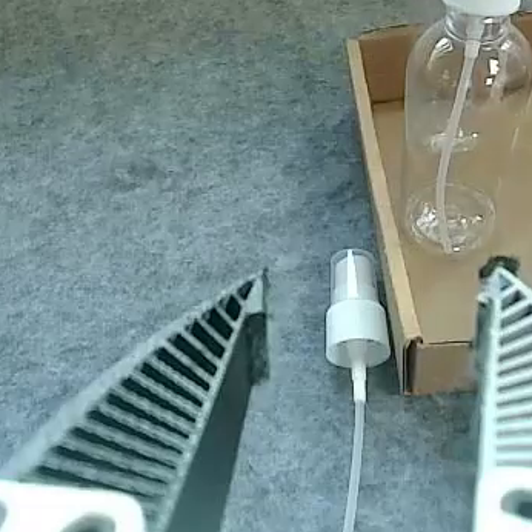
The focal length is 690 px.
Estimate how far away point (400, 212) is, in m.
0.291
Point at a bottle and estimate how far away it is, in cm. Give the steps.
Position in the image: (469, 65)
Edges: (413, 50), (531, 54)
Span in the image = √((531 - 413)² + (54 - 50)²) = 118 px
Real span ≈ 3.8 cm
Depth = focal length × real span / span in the image = 690 × 3.8 / 118 = 22.2 cm
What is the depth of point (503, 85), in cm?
22.2
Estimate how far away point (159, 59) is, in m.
0.380
